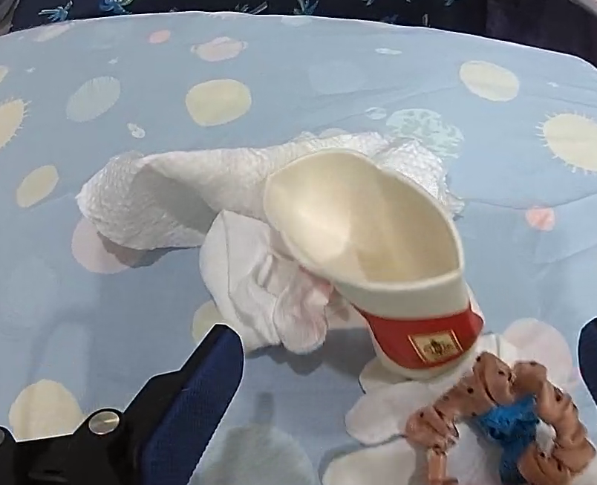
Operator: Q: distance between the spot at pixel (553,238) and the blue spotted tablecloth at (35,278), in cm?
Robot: 29.5cm.
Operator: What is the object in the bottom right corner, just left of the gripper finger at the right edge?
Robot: It is a brownish-pink, twisted ring with dark dots that looks like a scrunchie.
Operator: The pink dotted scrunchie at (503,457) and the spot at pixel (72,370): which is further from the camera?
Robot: The spot at pixel (72,370).
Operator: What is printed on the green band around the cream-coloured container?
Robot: The band is red, not green, and it has a gold rectangular emblem on it.
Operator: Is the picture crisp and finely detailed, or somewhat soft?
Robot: The picture is somewhat soft, with fine details looking a little smeared.
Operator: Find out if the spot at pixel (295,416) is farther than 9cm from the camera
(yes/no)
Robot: Yes.
